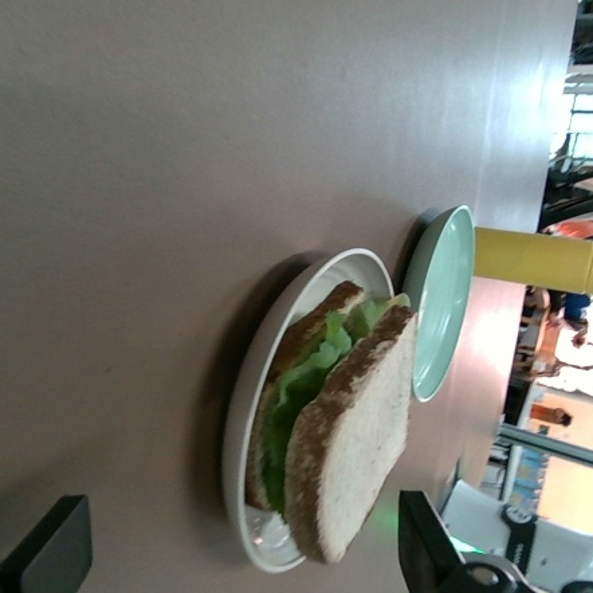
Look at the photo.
Operator: Verify: TCP axis passes within 2 cm of the sandwich at (336, 427).
[1] No
[2] Yes
Robot: [1] No
